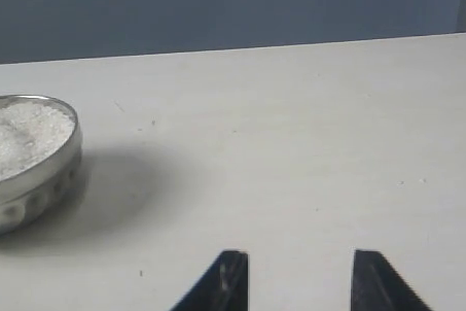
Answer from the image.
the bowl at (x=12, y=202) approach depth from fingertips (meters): 0.215
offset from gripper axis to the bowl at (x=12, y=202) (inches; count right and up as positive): (-7.7, -3.3)
